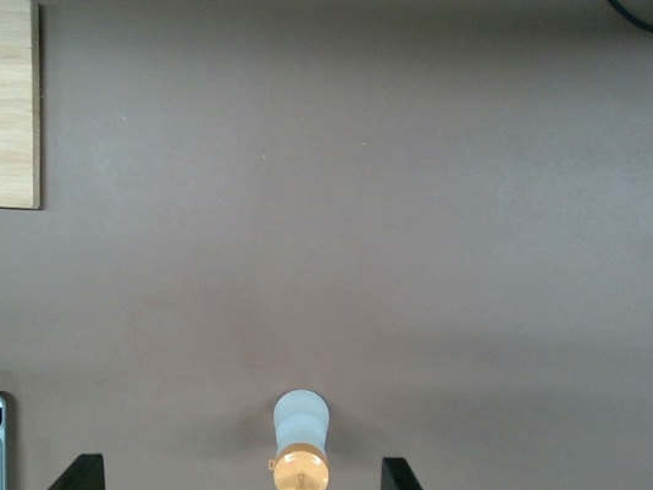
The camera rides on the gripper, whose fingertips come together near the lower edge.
[request] The bottle at <300, 456>: how far in front of the fingers, along the direction the hand points? [inches] Tell me briefly.
[reply] Around 10.8 inches to go.
[request] Operator question: is the bottle at <300, 456> on the right of the gripper?
[reply] yes
